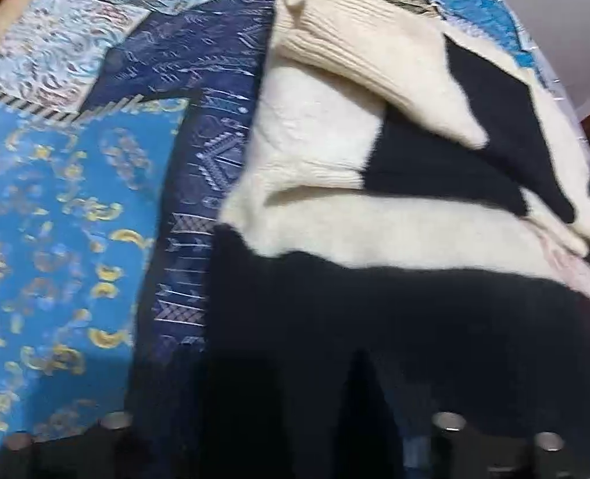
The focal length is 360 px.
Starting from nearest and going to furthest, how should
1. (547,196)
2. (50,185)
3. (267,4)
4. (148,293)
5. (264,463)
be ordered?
(264,463) → (148,293) → (50,185) → (547,196) → (267,4)

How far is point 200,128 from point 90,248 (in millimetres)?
75

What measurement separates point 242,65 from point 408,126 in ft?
0.32

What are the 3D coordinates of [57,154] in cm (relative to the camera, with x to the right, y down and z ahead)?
(-13.3, -5.1, 16.6)

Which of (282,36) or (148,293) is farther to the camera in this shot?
(282,36)

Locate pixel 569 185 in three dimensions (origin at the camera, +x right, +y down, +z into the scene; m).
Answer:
(0.217, -0.047, 0.220)

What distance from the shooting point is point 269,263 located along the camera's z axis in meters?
0.13

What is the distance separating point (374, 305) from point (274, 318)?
1.35 inches

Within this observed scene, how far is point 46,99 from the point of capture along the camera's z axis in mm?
175

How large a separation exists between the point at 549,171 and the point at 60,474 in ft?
0.97

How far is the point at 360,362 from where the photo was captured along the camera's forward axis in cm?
10.6

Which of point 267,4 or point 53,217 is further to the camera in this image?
point 267,4

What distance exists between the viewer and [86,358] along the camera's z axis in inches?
4.52

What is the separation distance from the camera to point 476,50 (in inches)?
10.18

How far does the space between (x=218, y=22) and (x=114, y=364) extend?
221 mm

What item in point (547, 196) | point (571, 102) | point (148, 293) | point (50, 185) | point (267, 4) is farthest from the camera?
point (571, 102)

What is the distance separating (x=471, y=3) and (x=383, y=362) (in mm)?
645

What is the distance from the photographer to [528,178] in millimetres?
184

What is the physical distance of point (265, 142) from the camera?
14.0 cm

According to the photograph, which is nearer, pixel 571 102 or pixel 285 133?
pixel 285 133

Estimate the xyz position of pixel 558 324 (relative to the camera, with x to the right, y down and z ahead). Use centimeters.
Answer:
(11.3, 3.4, 11.9)

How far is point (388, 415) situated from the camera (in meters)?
0.08

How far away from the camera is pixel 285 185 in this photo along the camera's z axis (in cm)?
13.8
